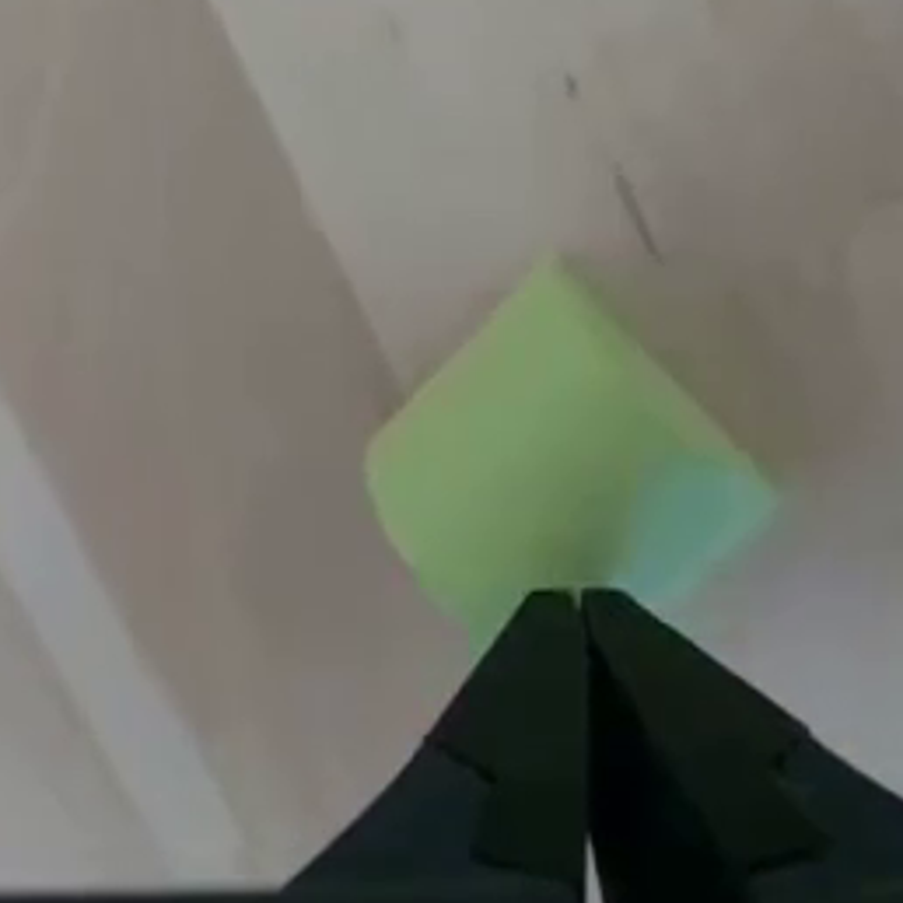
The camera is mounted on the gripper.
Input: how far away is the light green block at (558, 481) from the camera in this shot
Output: The camera is 4.4 inches from the light green block at (558, 481).
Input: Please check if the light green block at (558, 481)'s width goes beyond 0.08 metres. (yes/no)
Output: No.
